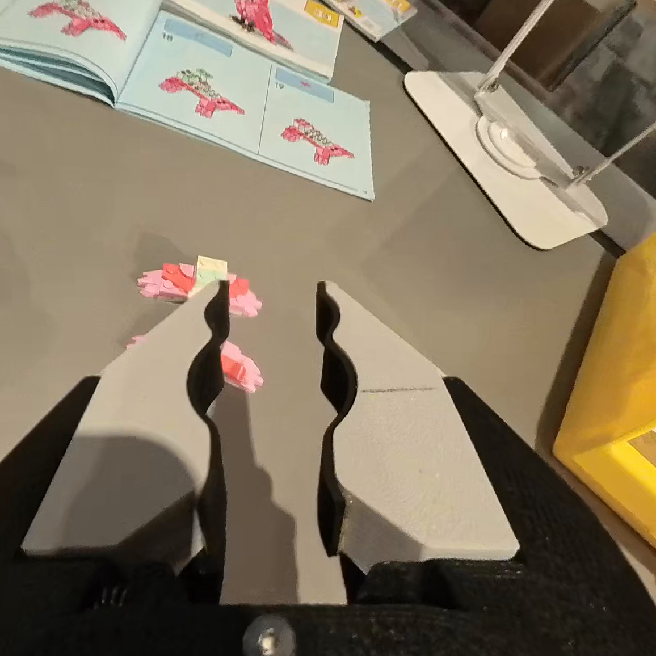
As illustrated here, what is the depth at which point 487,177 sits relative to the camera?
44.9 centimetres

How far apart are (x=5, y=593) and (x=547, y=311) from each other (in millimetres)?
409

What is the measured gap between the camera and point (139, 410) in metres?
0.08

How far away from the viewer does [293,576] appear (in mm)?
211

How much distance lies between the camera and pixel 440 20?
23.15 inches

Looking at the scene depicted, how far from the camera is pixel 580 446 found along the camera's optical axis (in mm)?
295

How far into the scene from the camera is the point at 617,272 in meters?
0.46

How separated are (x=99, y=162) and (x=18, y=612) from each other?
10.69 inches

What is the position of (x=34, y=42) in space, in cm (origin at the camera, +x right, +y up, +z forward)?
(-18.2, 17.6, 26.1)

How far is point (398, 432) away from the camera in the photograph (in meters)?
0.08

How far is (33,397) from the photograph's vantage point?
0.627 ft

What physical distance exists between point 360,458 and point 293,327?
0.20m

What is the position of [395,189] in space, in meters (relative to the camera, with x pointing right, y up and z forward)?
(0.051, 0.112, 0.383)

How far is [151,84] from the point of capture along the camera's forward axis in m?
0.31

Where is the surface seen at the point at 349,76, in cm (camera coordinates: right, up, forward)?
(1.6, 23.5, 43.4)
